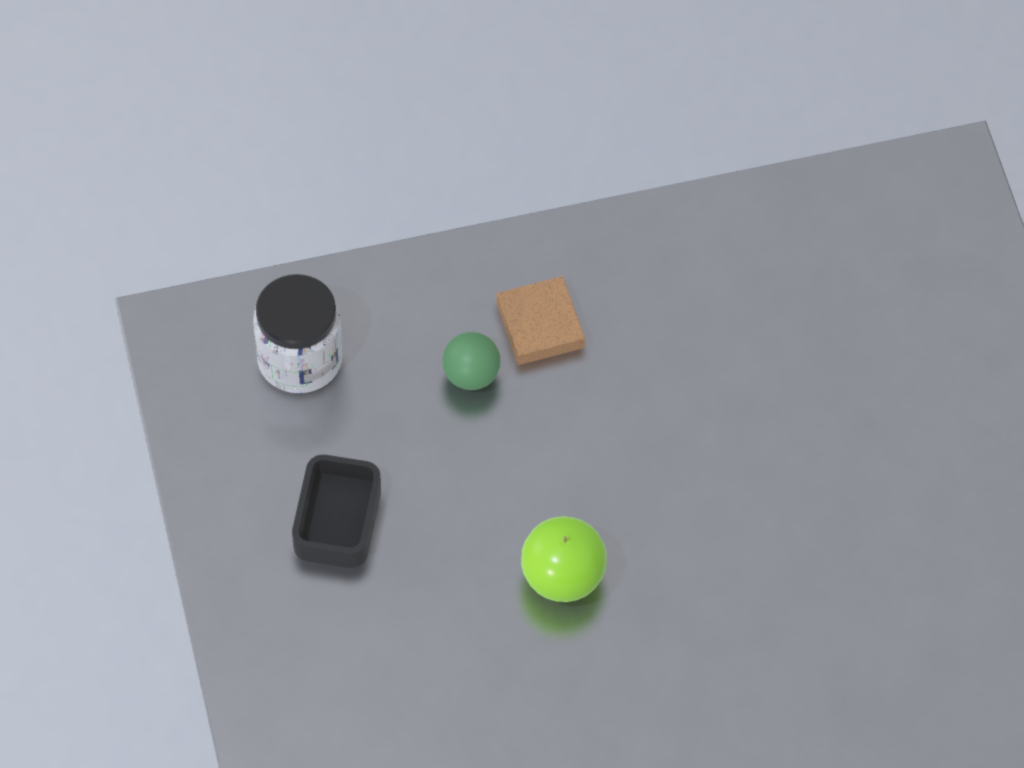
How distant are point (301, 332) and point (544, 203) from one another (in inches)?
48.35

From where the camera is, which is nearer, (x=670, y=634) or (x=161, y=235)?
(x=670, y=634)

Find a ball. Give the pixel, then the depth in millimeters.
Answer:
(471, 360), 3519 millimeters

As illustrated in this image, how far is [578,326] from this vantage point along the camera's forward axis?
11.733 feet

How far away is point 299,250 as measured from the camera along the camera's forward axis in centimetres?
463.1

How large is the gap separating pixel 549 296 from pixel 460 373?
0.13 meters

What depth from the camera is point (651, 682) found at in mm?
3416

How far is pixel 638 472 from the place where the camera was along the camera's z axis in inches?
138.68

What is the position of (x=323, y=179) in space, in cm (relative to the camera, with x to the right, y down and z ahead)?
(-24.2, -26.2, 468.2)

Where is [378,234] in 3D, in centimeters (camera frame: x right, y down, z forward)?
(-17.0, -19.0, 464.3)

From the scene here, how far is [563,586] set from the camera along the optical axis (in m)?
3.40

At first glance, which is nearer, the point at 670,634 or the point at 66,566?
the point at 670,634

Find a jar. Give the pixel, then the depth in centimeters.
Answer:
[297,333], 347.7 centimeters

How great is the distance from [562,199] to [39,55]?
715 millimetres

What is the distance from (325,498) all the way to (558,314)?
0.30 metres

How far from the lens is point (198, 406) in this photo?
11.655 feet

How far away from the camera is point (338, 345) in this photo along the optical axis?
11.577 ft

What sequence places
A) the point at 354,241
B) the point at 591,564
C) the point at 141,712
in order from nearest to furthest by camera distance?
the point at 591,564
the point at 141,712
the point at 354,241

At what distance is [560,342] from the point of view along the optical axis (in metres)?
3.57
